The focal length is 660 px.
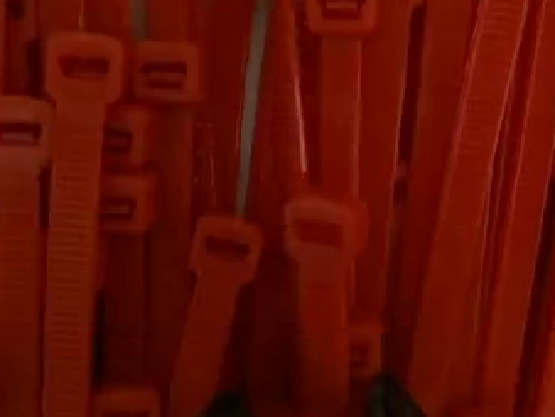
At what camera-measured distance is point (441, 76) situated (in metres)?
0.089

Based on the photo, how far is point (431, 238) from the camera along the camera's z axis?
93 millimetres

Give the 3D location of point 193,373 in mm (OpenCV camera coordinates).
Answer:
(-12, 23, 95)

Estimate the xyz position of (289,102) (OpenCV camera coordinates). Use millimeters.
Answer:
(2, -14, 89)

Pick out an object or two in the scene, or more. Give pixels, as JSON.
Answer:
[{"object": "cable tie", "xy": [323, 247]}]

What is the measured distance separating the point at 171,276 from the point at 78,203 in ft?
0.054

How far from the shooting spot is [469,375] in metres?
0.097

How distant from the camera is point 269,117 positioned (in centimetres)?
9.1

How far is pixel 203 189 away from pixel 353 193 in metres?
0.021

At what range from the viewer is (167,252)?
0.095 metres

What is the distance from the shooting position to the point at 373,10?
0.085 meters

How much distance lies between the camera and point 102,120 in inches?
3.43

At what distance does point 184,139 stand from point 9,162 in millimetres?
23

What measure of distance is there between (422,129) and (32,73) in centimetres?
5.4

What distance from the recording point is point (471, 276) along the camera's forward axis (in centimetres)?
9.4
